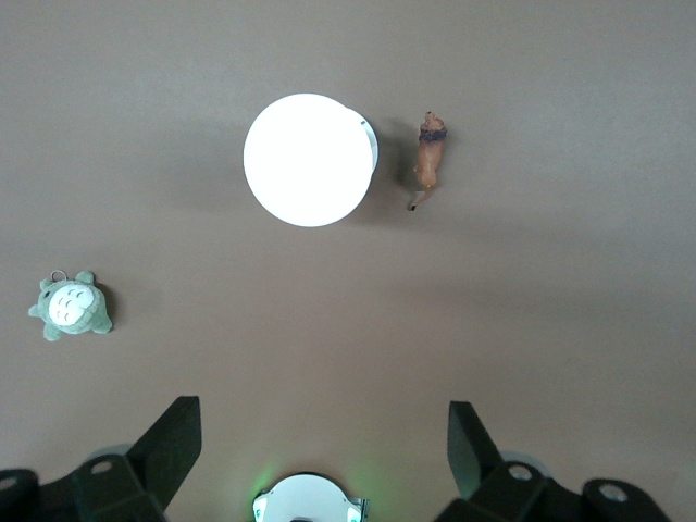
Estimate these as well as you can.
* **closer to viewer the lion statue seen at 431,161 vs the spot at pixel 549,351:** The lion statue seen at 431,161.
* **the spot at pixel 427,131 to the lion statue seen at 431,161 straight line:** 4 cm.
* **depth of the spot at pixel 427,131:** 51 cm.
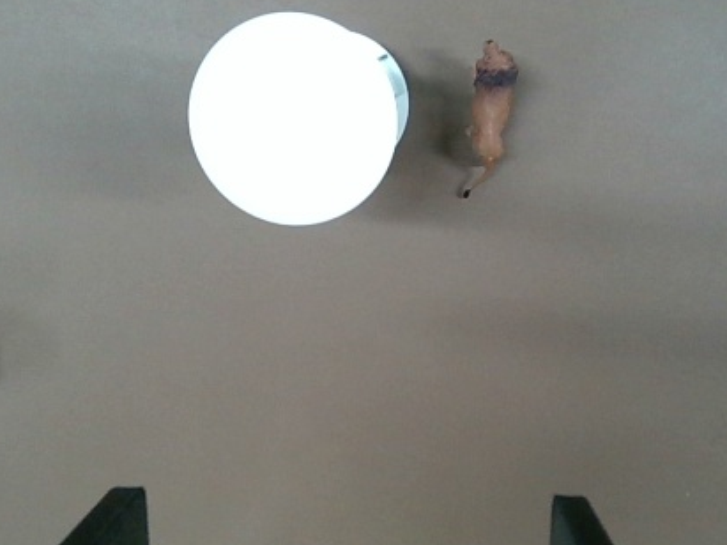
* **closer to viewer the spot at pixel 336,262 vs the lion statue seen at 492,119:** The lion statue seen at 492,119.
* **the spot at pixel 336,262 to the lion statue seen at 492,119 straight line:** 19 cm.
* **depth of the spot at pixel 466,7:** 57 cm.
